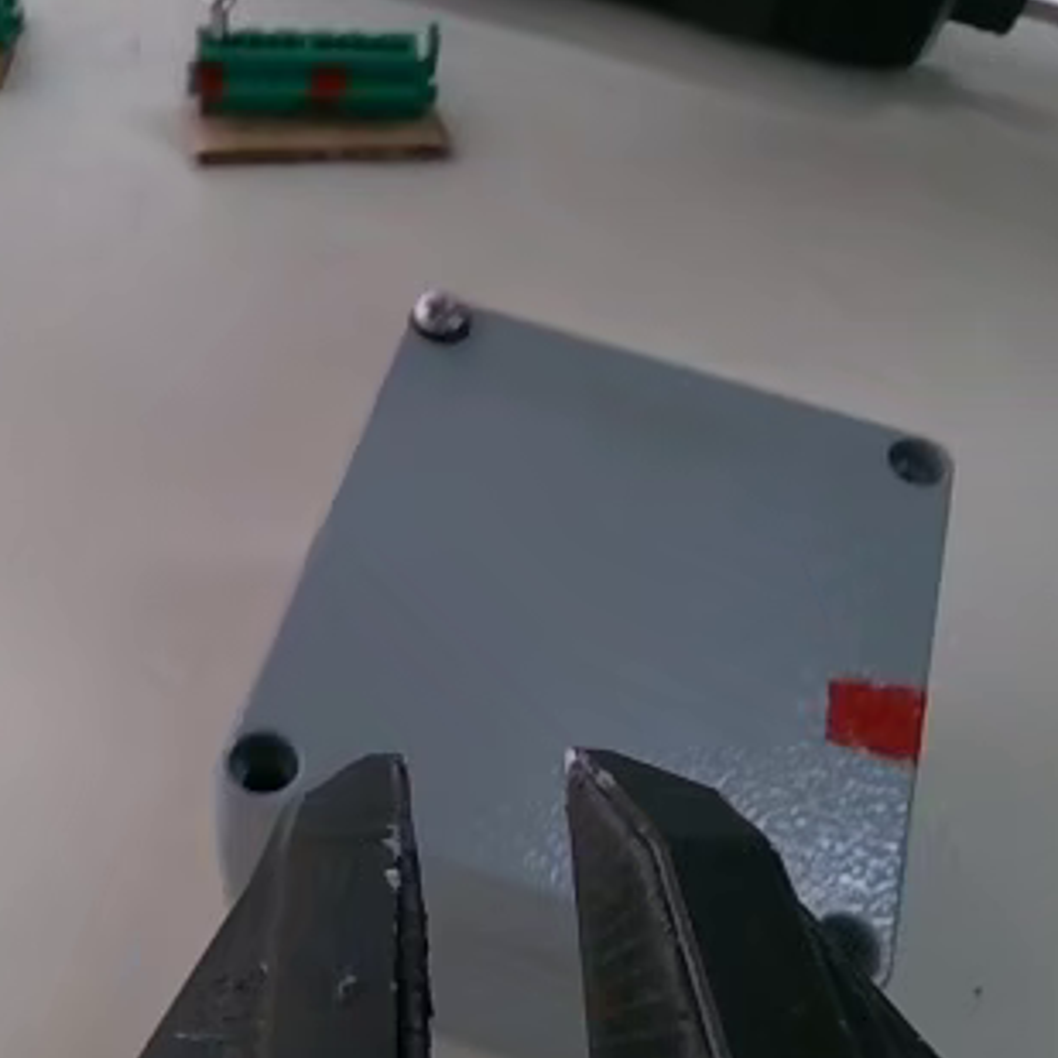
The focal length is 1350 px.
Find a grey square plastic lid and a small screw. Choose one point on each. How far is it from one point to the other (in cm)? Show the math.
Grey square plastic lid: pixel (583, 546), depth ≈ 15.8 cm
Small screw: pixel (439, 316), depth ≈ 17.1 cm
Difference in the image plane ≈ 3.5 cm
Depth difference = 17.1 - 15.8 = 1.3 cm
Total distance = √(difference in the image plane² + depth difference²) = √(3.5² + 1.3²) = 3.7 cm
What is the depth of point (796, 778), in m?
0.144
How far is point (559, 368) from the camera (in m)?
0.170
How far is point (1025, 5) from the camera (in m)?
0.278
